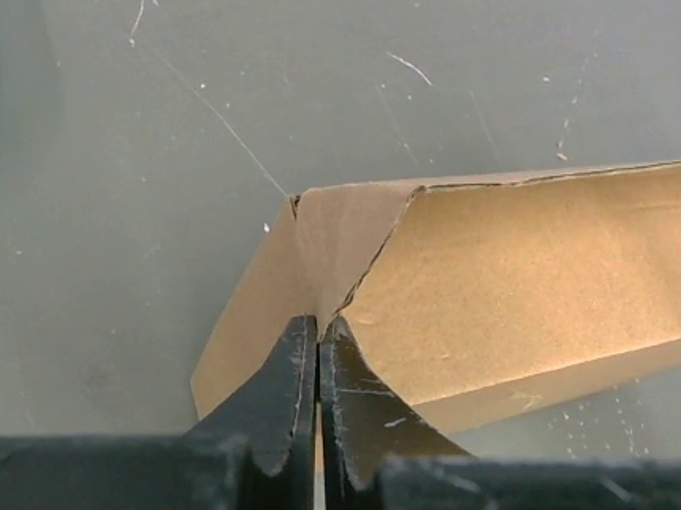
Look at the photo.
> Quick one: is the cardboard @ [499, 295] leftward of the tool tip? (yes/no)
No
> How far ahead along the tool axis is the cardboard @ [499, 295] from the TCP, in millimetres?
22 millimetres
